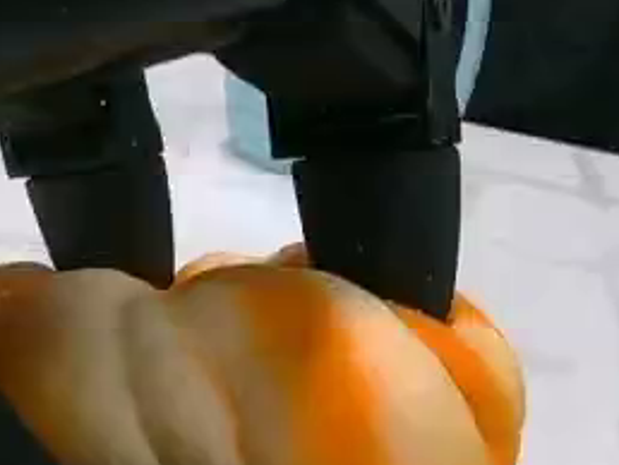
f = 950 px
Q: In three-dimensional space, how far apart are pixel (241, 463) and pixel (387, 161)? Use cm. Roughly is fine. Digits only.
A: 5
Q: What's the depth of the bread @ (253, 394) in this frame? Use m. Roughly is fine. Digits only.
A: 0.11
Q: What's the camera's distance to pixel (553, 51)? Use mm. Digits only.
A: 687
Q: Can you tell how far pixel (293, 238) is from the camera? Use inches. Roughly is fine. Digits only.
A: 13
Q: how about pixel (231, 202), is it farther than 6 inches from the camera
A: yep
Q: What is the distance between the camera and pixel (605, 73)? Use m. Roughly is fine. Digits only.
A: 0.69
